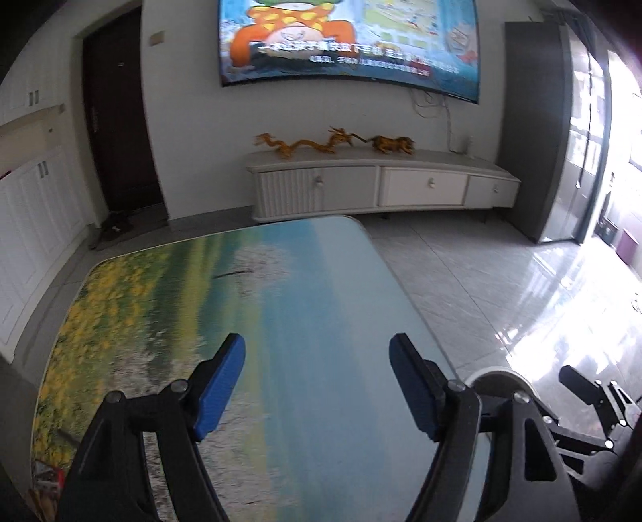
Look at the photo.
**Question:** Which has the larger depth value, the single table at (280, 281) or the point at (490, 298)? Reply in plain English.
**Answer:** The point at (490, 298) is the farther one.

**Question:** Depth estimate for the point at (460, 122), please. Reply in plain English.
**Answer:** I'd say 124.1 centimetres.

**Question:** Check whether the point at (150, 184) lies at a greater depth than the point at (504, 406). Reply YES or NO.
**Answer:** YES.

